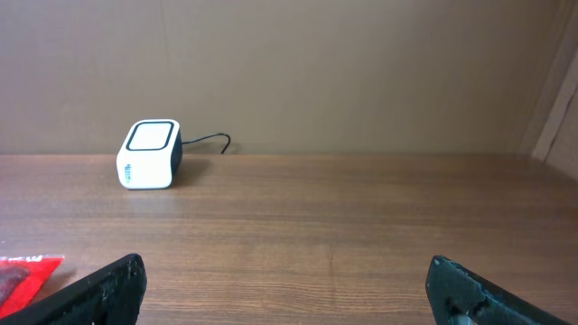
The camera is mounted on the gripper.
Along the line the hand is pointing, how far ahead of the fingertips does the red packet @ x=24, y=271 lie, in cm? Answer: 15.4 centimetres
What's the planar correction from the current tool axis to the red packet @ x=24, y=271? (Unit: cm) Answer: 27.4 centimetres to the left and 15.9 centimetres down
